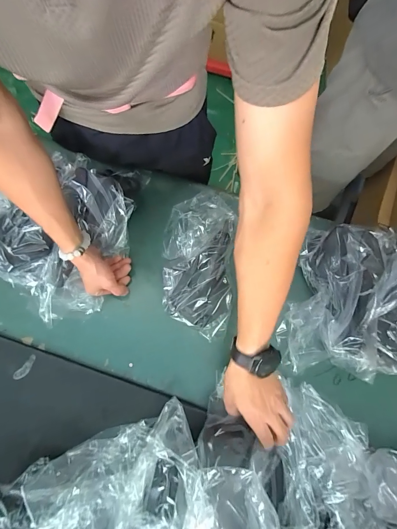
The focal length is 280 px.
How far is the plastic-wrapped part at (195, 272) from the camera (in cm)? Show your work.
Opposite edges: (207, 186), (198, 332)
Actual size ≈ 30.1 cm
Size in the image = √((207 - 198)² + (332 - 186)²) = 146 px
Distance = focal length × actual size / size in the image = 280 × 30.1 / 146 = 57.7 cm
